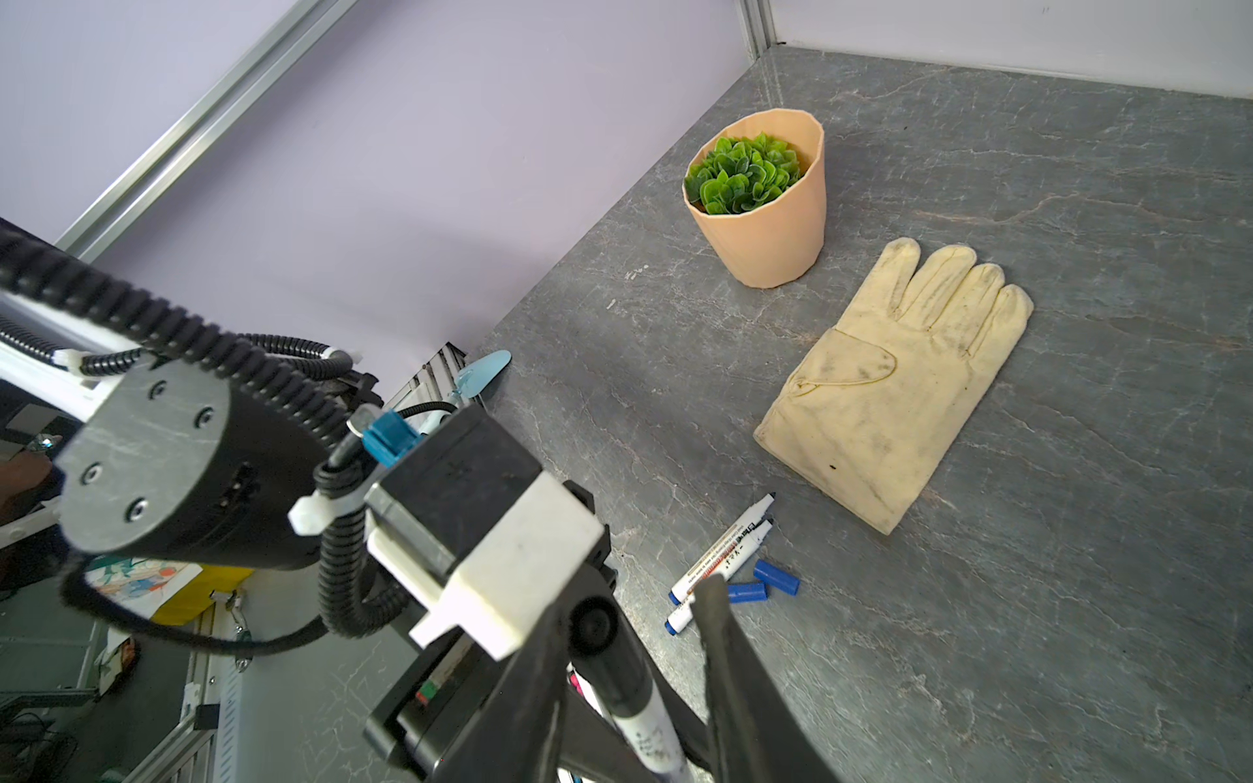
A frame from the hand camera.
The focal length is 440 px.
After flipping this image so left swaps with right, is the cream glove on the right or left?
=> left
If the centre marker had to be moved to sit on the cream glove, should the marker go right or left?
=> right
